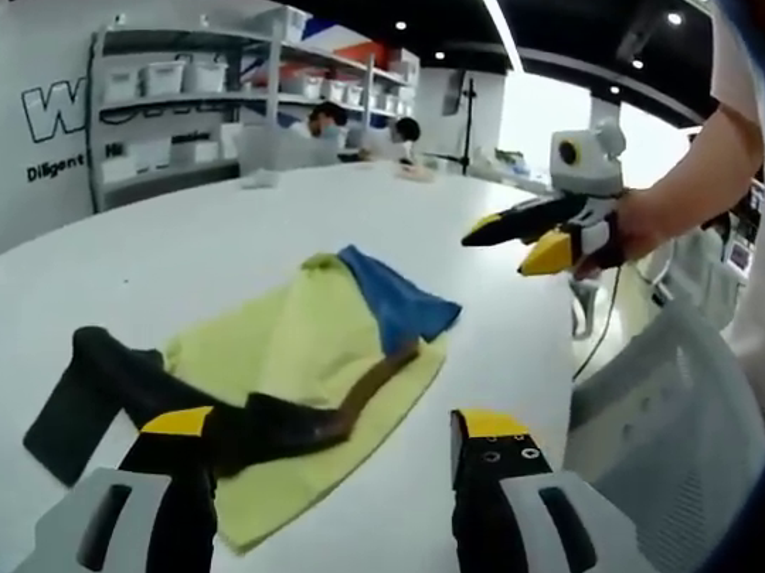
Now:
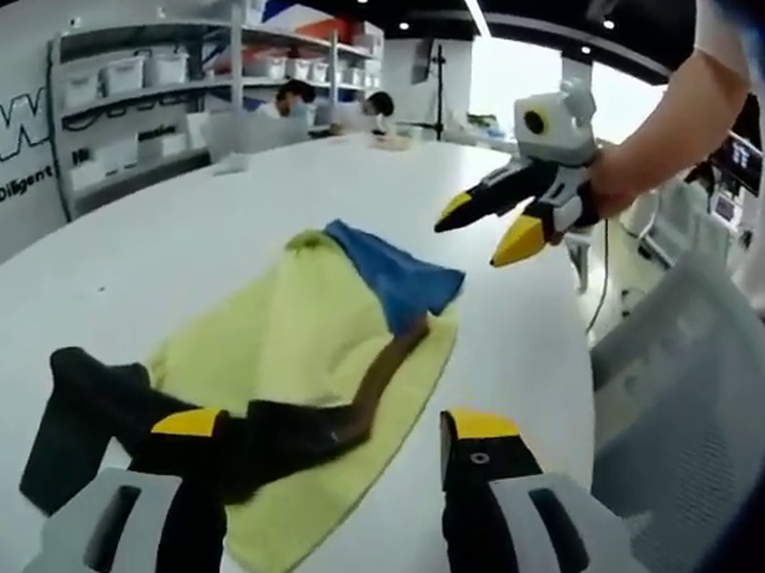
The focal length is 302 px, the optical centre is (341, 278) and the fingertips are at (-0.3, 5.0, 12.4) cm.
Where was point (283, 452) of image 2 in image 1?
[271, 440]
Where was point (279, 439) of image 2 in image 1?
[270, 429]
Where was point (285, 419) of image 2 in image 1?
[278, 413]
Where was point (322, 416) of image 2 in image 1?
[310, 416]
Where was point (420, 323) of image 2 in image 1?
[411, 347]
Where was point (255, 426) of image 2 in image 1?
[252, 415]
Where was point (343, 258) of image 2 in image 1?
[351, 282]
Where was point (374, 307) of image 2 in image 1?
[372, 329]
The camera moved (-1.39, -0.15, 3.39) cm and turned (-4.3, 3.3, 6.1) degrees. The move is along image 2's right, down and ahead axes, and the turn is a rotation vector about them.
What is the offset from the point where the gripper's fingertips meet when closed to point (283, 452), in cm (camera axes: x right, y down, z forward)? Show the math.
Match in image 1: (271, 440)
Lens distortion: significant, but it mostly cancels in the depth
Without the rotation = (271, 440) rotated by (4.3, -3.3, -6.1) degrees = (272, 421)
Shift in y = 421 - 452 = -31 px
Pixels from centre = 421 - 278 = 143 px
Depth = (focal length * move down - pixels from centre * move ahead) / shift = (302 * (-0.15) - 143 * 3.39) / (-31) = (-45.3 - 484.77) / (-31) = -530.07 / (-31) = 17.1 cm
Right of the camera ~ -3.8 cm
Down from the camera ~ 11.4 cm
Offset = (right, down, depth) - fingertips = (-3.8, 11.4, 17.1) - (-0.3, 5.0, 12.4) = (-3.5, 6.4, 4.7) cm
Between the fingers? no
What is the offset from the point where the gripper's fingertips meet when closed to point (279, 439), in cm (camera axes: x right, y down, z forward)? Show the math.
Match in image 1: (270, 429)
Lens distortion: significant, but it mostly cancels in the depth
Without the rotation = (270, 429) rotated by (4.3, -3.3, -6.1) degrees = (269, 411)
Shift in y = 411 - 439 = -28 px
Pixels from centre = 411 - 278 = 133 px
Depth = (focal length * move down - pixels from centre * move ahead) / shift = (302 * (-0.15) - 133 * 3.39) / (-28) = (-45.3 - 450.87) / (-28) = -496.17 / (-28) = 17.7 cm
Right of the camera ~ -4.1 cm
Down from the camera ~ 10.7 cm
Offset = (right, down, depth) - fingertips = (-4.1, 10.7, 17.7) - (-0.3, 5.0, 12.4) = (-3.8, 5.7, 5.3) cm
Between the fingers? no
